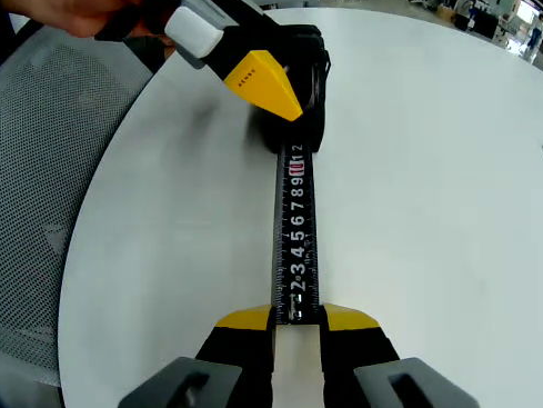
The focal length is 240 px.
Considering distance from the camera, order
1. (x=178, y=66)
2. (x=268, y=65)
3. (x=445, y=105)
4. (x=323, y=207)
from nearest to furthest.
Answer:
(x=268, y=65), (x=323, y=207), (x=445, y=105), (x=178, y=66)

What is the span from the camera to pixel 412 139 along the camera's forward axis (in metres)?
0.176

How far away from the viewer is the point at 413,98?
203mm

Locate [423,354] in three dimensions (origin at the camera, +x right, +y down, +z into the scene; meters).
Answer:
(0.089, 0.093, 0.099)

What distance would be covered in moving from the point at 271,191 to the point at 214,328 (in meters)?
0.106

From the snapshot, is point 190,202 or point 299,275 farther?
point 190,202

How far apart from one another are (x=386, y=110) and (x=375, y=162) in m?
0.072

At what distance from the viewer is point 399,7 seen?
252.1 cm

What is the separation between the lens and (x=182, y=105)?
0.239 meters

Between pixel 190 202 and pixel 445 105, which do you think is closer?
pixel 190 202

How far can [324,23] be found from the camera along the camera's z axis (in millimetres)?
328

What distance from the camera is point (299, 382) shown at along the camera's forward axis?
10.4cm

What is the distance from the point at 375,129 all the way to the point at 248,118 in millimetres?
117

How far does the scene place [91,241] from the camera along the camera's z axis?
0.167m

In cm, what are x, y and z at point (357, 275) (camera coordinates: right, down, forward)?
(5.1, 4.4, 13.2)

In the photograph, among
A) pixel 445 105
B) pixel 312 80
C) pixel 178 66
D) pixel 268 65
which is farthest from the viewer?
pixel 178 66

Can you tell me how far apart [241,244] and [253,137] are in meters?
0.094

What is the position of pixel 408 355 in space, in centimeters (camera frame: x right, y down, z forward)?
(7.8, 9.2, 10.2)

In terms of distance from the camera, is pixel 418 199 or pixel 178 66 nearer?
pixel 418 199

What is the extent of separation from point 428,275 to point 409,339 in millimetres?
44

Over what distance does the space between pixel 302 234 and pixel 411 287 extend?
7.8 cm

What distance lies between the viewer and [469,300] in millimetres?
107

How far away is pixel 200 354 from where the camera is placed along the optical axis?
0.218ft
